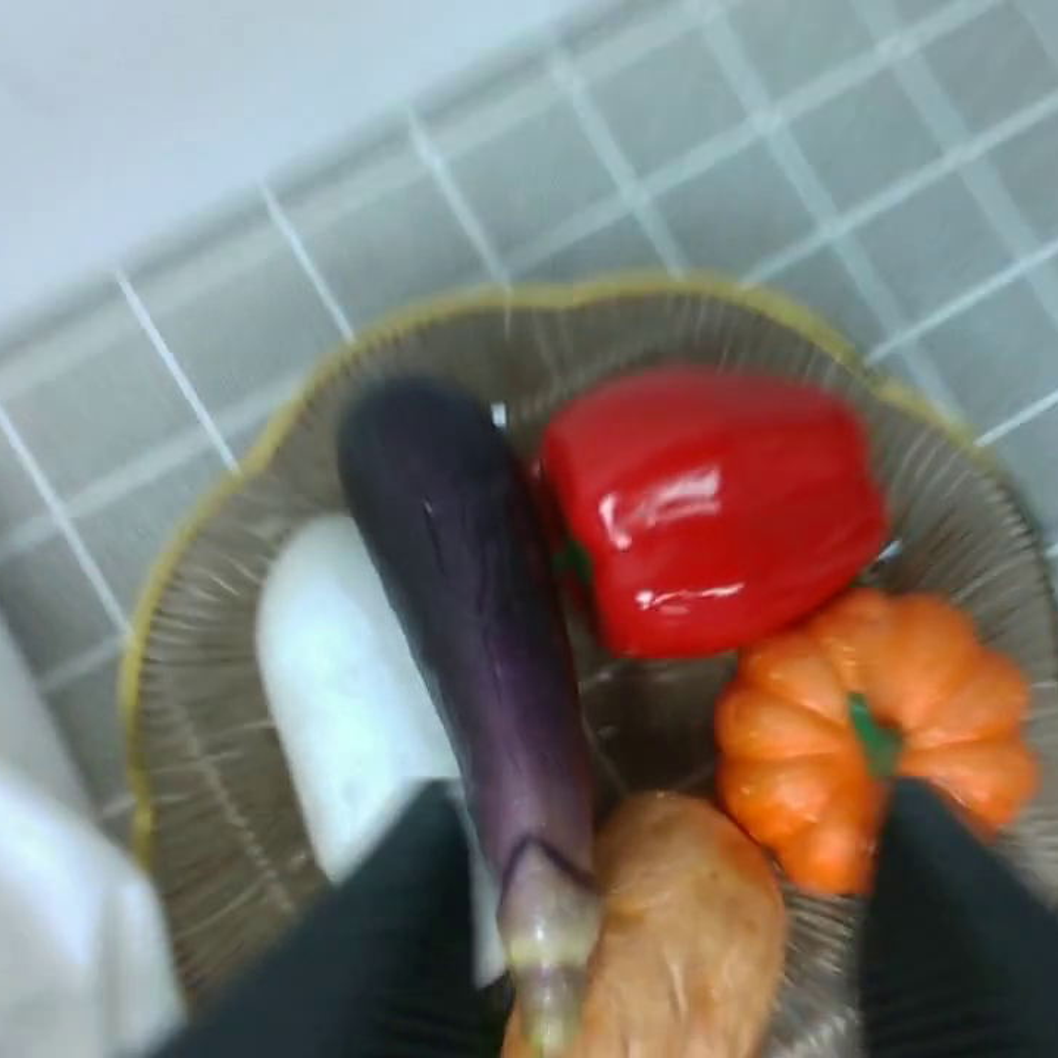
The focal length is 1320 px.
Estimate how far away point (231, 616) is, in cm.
33.6
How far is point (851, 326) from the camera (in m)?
0.410
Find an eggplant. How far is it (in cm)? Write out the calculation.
Position in the image: (438, 497)
Edge pixels: (398, 378), (592, 948)
Span in the image = √((592 - 398)² + (948 - 378)²) = 602 px
Actual span ≈ 14.2 cm
Depth = focal length × actual span / span in the image = 1320 × 14.2 / 602 = 31.1 cm
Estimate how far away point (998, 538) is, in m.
0.399
